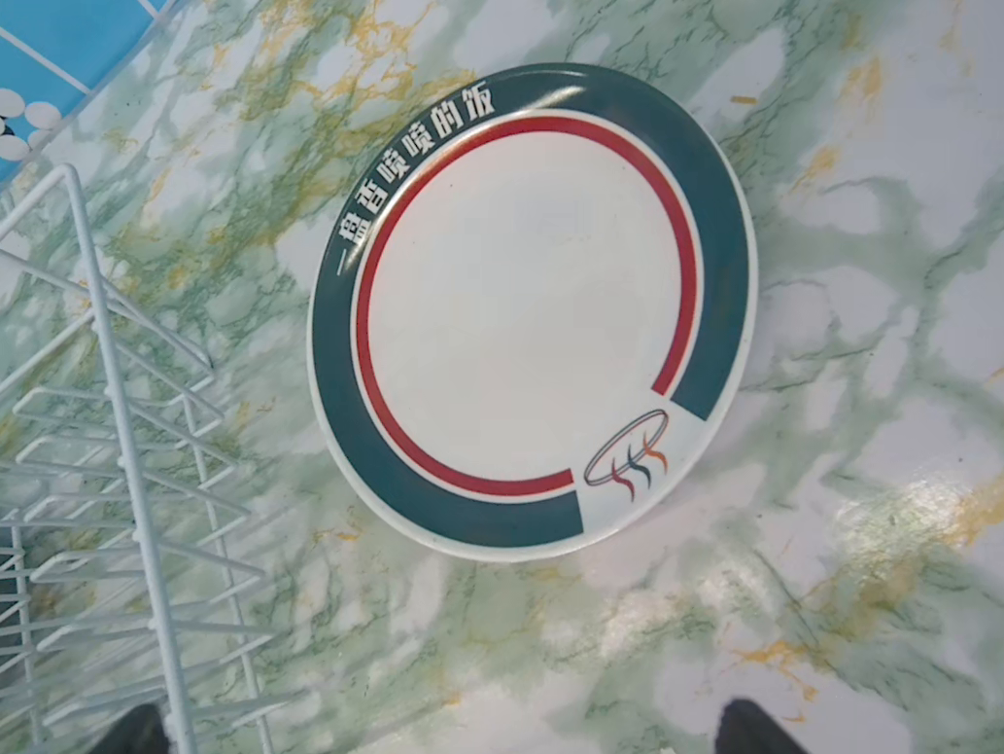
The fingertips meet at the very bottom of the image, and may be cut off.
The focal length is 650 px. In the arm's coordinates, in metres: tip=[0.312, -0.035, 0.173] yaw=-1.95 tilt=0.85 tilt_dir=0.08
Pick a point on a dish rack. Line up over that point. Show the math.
Dish rack: pixel (86, 464)
Spot straight below the gripper: (636, 628)
Error right in the image ≈ -0.324 m
Error up in the image ≈ 0.075 m
Image right, in the arm's axes = (cos(yaw), sin(yaw)) = (cos(-1.95), sin(-1.95)) = (-0.370, -0.929)
Image up, in the arm's axes = (-sin(yaw), cos(yaw)) = (0.929, -0.370)
Move = error right * image right + error up * image up = -0.324 * (-0.370, -0.929) + 0.075 * (0.929, -0.370) = (0.190, 0.273) m
Goal = tip + move = (0.312, -0.035) + (0.190, 0.273) = (0.502, 0.238) m
Distance to move = sqrt(0.190^2 + 0.273^2) = 0.333 m
Already lined up (within 0.02 m)? 0.333 >= 0.02, so no
